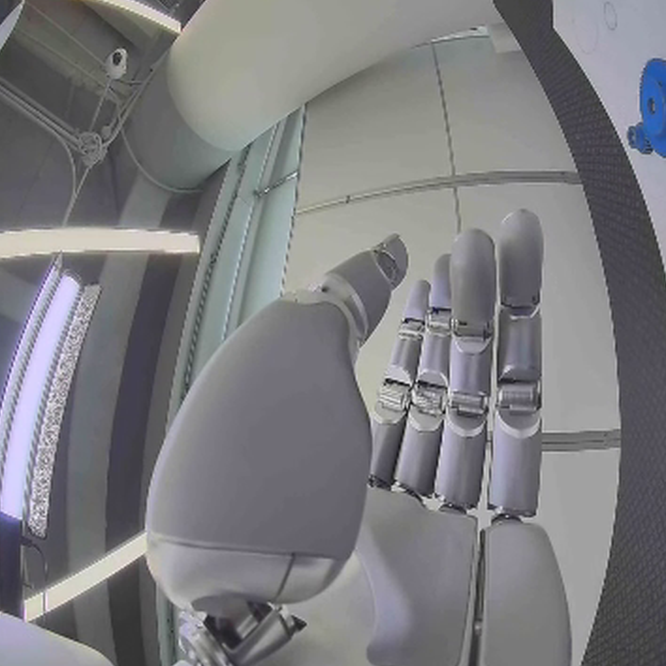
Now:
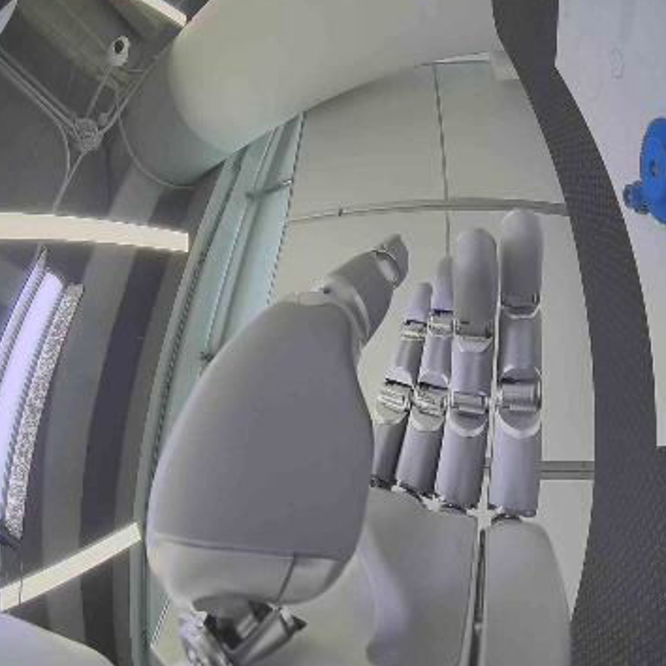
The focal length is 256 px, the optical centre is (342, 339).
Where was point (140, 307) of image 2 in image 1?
[154, 312]
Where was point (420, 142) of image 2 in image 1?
[423, 122]
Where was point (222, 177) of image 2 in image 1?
[228, 177]
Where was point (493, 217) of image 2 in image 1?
[502, 190]
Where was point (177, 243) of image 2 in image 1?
[188, 245]
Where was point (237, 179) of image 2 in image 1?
[243, 178]
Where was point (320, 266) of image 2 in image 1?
[332, 254]
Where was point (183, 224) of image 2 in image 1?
[192, 226]
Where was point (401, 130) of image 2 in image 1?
[404, 112]
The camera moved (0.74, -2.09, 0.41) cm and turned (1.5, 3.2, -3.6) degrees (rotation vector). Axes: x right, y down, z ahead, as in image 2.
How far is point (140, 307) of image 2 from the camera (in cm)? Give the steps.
In image 1: (154, 312)
Lens distortion: too large to triangulate
Depth ≈ 167.0 cm
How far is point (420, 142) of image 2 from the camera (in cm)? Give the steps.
In image 1: (423, 122)
Lens distortion: too large to triangulate
Depth ≈ 124.1 cm
